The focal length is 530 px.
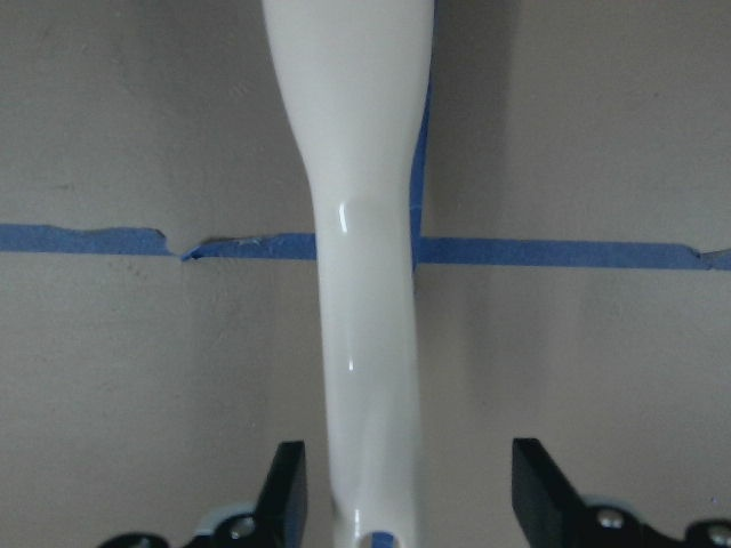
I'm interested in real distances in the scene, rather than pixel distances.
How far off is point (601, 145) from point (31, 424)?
23.8cm

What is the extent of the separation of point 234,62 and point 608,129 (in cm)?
12.3

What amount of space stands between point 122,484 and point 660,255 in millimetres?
232

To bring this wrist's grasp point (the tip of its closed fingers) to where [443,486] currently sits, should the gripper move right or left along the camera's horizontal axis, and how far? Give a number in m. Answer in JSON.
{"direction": "right", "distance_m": 0.021}

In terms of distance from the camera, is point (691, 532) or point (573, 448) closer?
point (691, 532)

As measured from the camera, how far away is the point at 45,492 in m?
0.22

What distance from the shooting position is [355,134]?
0.12 meters

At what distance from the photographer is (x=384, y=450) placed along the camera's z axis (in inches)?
4.89

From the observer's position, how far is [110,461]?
21.8 cm

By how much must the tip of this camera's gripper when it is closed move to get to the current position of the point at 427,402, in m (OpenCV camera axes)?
(0.012, -0.007, 0.052)

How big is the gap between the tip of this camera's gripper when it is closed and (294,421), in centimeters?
6.8

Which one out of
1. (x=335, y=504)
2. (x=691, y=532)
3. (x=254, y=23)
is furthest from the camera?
(x=254, y=23)

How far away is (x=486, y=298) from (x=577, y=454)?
86 mm

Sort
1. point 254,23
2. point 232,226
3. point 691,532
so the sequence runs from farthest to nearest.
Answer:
point 232,226, point 254,23, point 691,532

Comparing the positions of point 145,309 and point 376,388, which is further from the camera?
point 145,309

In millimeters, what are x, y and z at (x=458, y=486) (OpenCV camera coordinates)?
(40, 91, 229)

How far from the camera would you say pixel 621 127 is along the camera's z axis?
176 mm

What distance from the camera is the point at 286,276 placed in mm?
191

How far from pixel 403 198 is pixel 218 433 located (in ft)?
0.46

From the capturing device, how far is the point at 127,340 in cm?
19.8

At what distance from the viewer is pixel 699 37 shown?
16.6 centimetres

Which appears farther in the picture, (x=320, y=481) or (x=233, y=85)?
(x=320, y=481)

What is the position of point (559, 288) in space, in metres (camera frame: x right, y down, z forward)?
(0.071, 0.005, 0.196)

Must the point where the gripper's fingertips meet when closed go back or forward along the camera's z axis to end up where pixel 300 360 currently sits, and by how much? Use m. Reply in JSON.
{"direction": "forward", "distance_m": 0.043}

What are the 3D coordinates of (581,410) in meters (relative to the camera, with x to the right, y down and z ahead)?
(0.088, 0.055, 0.217)

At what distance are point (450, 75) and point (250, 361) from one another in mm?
124

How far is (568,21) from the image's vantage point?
16.3cm
